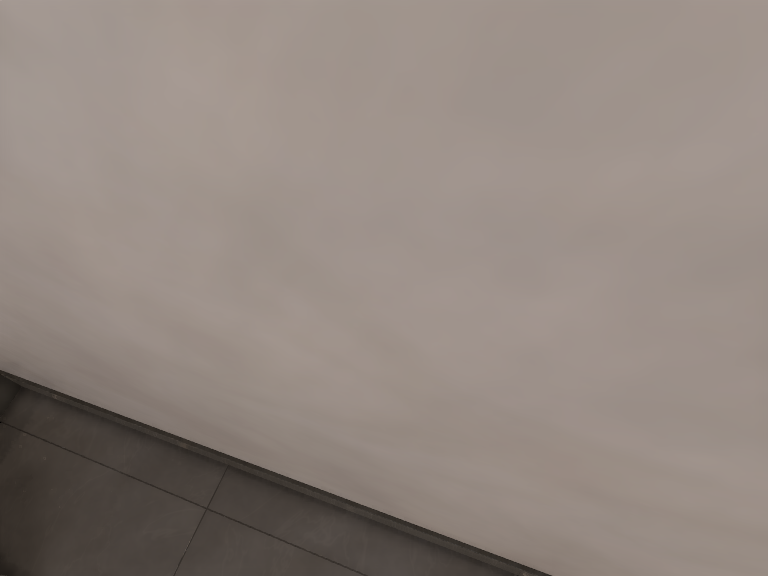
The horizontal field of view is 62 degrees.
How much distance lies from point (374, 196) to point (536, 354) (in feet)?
0.601

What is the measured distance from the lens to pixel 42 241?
683 mm

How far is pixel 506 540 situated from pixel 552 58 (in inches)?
44.55

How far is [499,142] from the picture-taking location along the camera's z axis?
288mm

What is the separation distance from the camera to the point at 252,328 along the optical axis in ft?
2.186

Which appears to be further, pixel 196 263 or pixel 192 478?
pixel 192 478

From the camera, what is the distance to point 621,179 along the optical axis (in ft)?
0.916

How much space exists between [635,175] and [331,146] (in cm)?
15.4

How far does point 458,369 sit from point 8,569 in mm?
1845

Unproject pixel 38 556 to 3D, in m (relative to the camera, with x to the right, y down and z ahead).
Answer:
(-0.984, 0.765, 1.802)

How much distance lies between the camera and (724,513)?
0.605 meters

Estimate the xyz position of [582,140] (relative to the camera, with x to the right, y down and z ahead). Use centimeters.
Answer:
(8.4, -6.3, 26.8)

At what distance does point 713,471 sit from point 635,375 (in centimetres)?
16.7

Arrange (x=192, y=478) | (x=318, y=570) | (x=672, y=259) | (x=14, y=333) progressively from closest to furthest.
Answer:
1. (x=672, y=259)
2. (x=14, y=333)
3. (x=318, y=570)
4. (x=192, y=478)

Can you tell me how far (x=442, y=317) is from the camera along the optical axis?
46.9cm

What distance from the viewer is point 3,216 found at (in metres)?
0.659

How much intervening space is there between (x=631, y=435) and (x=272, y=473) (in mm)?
1277

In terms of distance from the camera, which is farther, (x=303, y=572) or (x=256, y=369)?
(x=303, y=572)

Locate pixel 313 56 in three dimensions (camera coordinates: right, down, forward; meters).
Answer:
(-0.032, -0.105, 0.286)

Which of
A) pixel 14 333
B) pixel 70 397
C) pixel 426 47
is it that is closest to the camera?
pixel 426 47

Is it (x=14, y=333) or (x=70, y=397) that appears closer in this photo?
(x=14, y=333)

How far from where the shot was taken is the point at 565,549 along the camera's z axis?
1.059m

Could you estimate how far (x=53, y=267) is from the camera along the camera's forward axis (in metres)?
0.756
